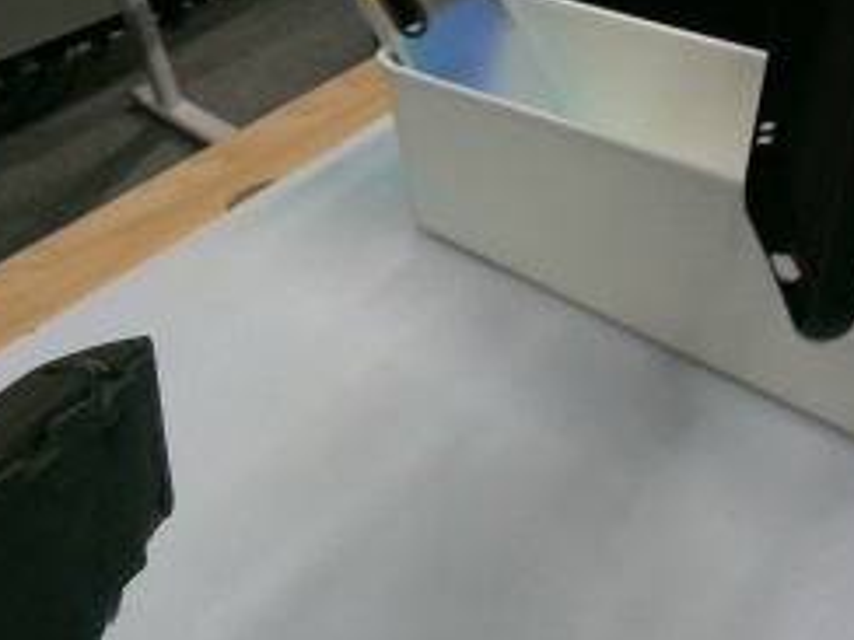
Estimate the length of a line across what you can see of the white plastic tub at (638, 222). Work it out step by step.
Physical span ≈ 12.9 cm
Edges: (662, 345), (756, 51)
Span in pixels = sqrt((756 - 662)^2 + (345 - 51)^2) = 309 px
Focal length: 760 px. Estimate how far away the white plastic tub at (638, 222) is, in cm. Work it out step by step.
Distance = focal length * physical span / span in pixels = 760 * 12.9 / 309 = 31.7 cm
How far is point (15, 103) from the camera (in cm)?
185.0
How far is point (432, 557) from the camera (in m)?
0.265
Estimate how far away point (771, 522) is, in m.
0.268
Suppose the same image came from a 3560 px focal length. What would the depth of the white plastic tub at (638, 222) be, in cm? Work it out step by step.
Distance = focal length * physical span / span in pixels = 3560 * 12.9 / 309 = 148.6 cm
